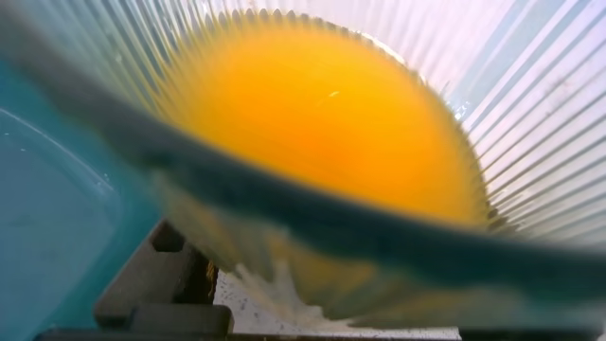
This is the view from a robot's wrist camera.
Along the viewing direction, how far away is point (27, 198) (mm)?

Roughly 182 millimetres from the viewpoint.

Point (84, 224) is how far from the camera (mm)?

I'd say 190 millimetres.

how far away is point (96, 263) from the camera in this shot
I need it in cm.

I'd estimate 18.3 centimetres.

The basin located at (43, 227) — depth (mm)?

The depth is 180 millimetres.

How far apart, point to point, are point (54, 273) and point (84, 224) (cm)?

3.1 centimetres or so.

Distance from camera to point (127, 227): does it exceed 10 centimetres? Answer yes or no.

Yes

